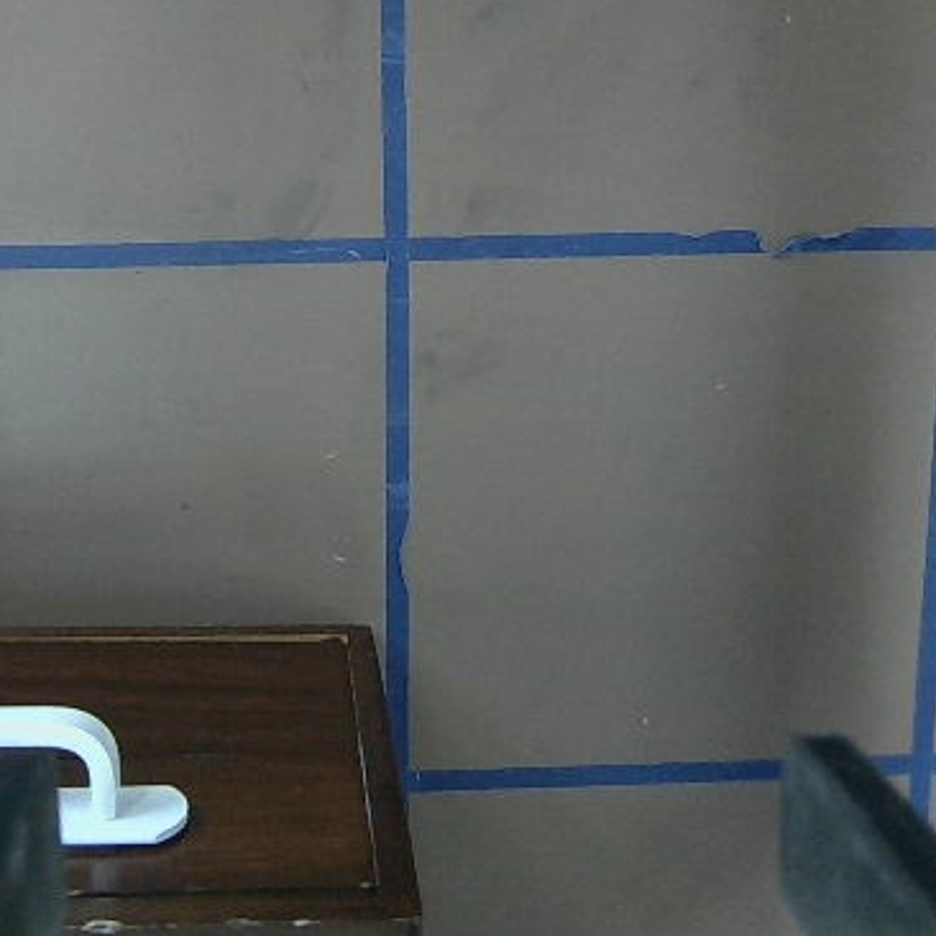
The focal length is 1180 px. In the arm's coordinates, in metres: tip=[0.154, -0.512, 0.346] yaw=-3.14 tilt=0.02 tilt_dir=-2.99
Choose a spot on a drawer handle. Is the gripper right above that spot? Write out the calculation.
Drawer handle: at (111, 811)
Going straight down, the gripper lands at: (343, 394)
Offset right in the picture ≈ -0.075 m
Offset up in the picture ≈ -0.102 m
Picture right, in the arm's axes = (cos(yaw), sin(yaw)) = (cos(-3.14), sin(-3.14)) = (-1.000, -0.002)
Picture up, in the arm's axes = (-sin(yaw), cos(yaw)) = (0.002, -1.000)
Move = offset right × picture right + offset up × picture up = -0.075 × (-1.000, -0.002) + (-0.102) × (0.002, -1.000) = (0.075, 0.102) m
Target = tip + move = (0.154, -0.512) + (0.075, 0.102) = (0.229, -0.410) m
Distance to move = √(0.075² + 0.102²) = 0.127 m
Lined up (within 0.02 m)? 0.127 ≥ 0.02, so no
